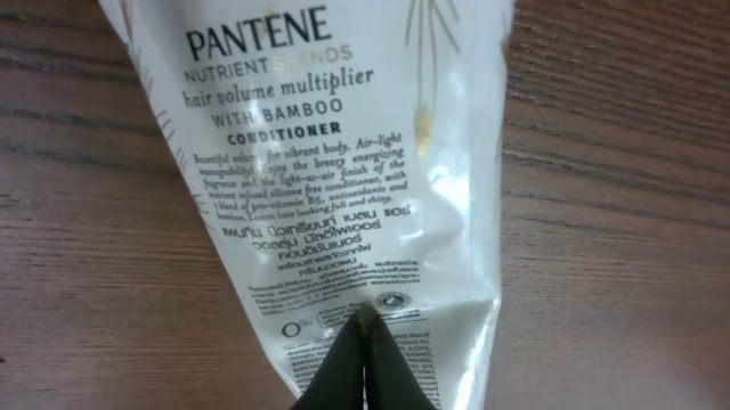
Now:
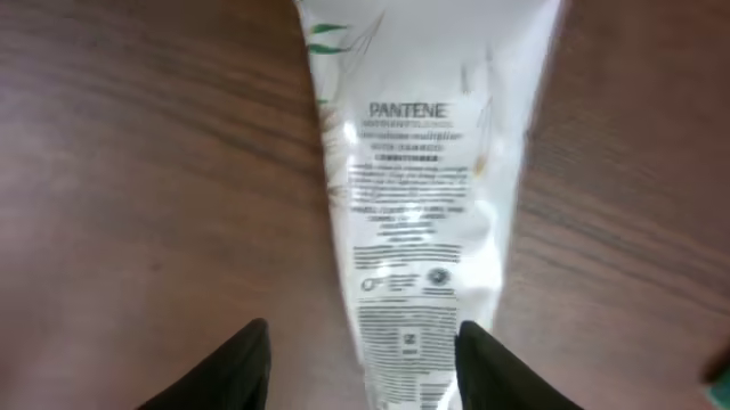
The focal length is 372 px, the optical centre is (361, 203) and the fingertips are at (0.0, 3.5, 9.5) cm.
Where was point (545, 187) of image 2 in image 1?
[539, 123]
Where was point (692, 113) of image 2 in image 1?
out of view
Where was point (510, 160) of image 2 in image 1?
[481, 100]
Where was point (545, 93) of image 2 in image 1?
out of view
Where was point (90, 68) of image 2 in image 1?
out of view
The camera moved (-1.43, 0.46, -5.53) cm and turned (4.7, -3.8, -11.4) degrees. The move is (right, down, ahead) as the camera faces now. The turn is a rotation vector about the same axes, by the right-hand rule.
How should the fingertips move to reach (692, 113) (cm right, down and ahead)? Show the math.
In image 1: out of view, so can't triangulate
Depth by eye ≈ 14.0 cm
Right of the camera ≈ 12.7 cm
Down from the camera ≈ -3.5 cm
Offset = (right, down, depth) - fingertips = (12.7, -3.5, 14.0) - (0.0, 3.5, 9.5) = (12.7, -7.0, 4.5) cm
If I closed now, would that point be between the fingertips? no
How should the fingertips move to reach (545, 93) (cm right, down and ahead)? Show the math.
In image 1: out of view, so can't triangulate
Depth by eye ≈ 13.5 cm
Right of the camera = (x - centre x) · depth / focal length = (545 - 361) · 13.5 / 372 = 6.7 cm
Down from the camera = (y - centre y) · depth / focal length = (93 - 203) · 13.5 / 372 = -4.0 cm
Offset = (right, down, depth) - fingertips = (6.7, -4.0, 13.5) - (0.0, 3.5, 9.5) = (6.7, -7.5, 4.0) cm
If I closed now, would that point be between the fingertips? no
